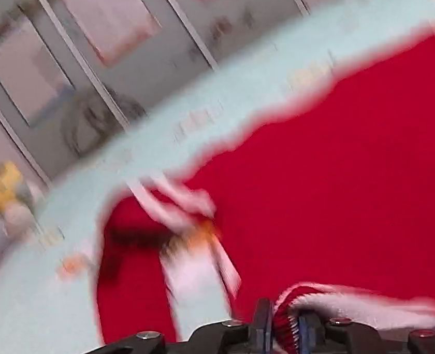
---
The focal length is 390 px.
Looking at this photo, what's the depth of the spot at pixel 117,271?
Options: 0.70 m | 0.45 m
0.45 m
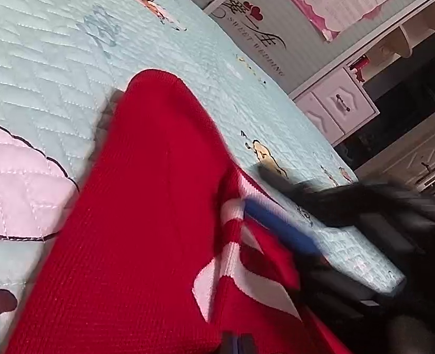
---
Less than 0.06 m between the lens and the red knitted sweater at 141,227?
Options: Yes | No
No
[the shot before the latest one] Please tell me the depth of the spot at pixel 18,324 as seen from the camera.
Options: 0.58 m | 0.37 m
0.58 m
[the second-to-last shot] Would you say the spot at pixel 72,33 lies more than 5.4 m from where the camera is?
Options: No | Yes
No
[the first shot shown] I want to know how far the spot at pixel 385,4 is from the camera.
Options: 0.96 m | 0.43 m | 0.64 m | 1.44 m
0.96 m
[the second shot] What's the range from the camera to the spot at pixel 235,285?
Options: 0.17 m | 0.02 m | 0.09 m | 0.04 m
0.17 m
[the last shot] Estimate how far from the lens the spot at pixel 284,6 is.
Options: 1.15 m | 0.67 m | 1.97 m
1.97 m
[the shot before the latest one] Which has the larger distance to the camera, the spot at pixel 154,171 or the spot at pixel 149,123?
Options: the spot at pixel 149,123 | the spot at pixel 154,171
the spot at pixel 149,123
